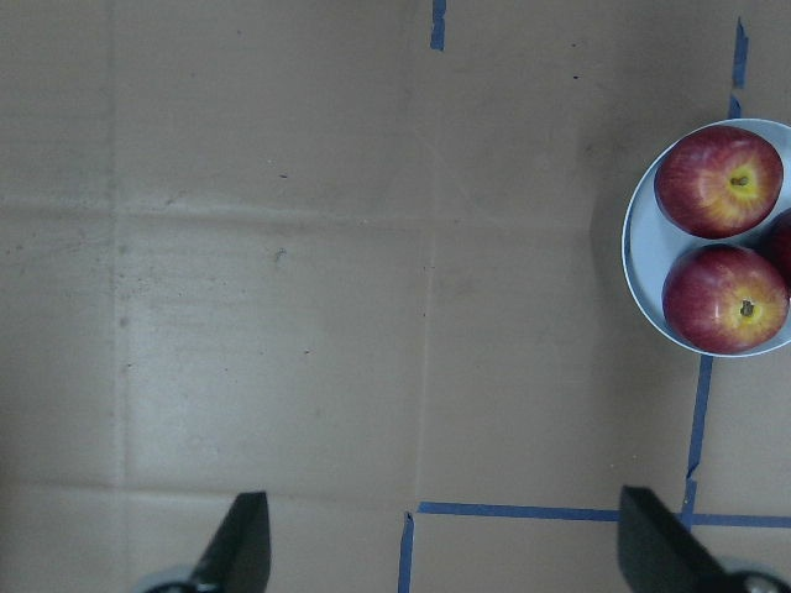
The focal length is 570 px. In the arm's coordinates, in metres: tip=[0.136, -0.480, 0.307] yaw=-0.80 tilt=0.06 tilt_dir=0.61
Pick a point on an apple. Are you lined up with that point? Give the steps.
Apple: pixel (718, 179)
Going straight down, the gripper lands at: (411, 346)
Offset right in the picture ≈ 0.207 m
Offset up in the picture ≈ 0.117 m
Picture right, in the arm's axes = (cos(yaw), sin(yaw)) = (cos(-0.80), sin(-0.80)) = (0.697, -0.717)
Picture up, in the arm's axes = (-sin(yaw), cos(yaw)) = (0.717, 0.697)
Move = offset right × picture right + offset up × picture up = 0.207 × (0.697, -0.717) + 0.117 × (0.717, 0.697) = (0.228, -0.067) m
Target = tip + move = (0.136, -0.480) + (0.228, -0.067) = (0.364, -0.547) m
Length of the move = √(0.228² + (-0.067)²) = 0.238 m
Lined up (within 0.02 m)? 0.238 ≥ 0.02, so no
